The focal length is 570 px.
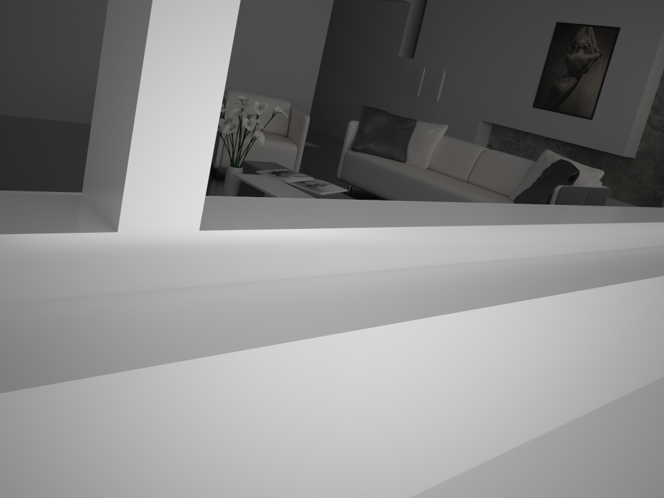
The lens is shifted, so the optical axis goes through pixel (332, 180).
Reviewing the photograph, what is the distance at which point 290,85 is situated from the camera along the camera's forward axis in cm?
744

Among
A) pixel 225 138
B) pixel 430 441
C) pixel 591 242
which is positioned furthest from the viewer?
pixel 225 138

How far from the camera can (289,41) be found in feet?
23.8

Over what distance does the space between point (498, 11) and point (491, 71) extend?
75 centimetres

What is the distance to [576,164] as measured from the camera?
4.53m

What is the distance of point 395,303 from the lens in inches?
25.5

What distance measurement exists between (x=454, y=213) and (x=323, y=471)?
77cm

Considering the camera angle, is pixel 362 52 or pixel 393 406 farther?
pixel 362 52

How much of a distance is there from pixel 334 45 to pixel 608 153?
15.9ft

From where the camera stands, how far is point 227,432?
1.10 meters

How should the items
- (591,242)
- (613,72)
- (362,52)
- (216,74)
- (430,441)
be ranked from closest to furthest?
(216,74) < (591,242) < (430,441) < (613,72) < (362,52)

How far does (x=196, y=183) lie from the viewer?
1.79ft

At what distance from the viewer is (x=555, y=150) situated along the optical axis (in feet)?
22.4

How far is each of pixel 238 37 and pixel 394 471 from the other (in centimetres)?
596

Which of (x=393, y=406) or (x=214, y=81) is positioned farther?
(x=393, y=406)

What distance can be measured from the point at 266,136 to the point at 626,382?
11.7ft

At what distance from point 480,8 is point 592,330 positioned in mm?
6080

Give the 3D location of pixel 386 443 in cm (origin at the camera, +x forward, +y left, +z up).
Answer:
(145, -14, -67)

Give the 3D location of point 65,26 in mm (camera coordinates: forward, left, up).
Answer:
(5606, 2614, 1508)

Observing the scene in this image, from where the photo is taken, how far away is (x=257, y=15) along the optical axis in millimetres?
6862

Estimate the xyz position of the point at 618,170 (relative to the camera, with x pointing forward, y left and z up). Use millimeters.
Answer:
(6277, -3148, 106)

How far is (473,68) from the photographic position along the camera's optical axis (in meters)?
7.46

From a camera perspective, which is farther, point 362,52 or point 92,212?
point 362,52
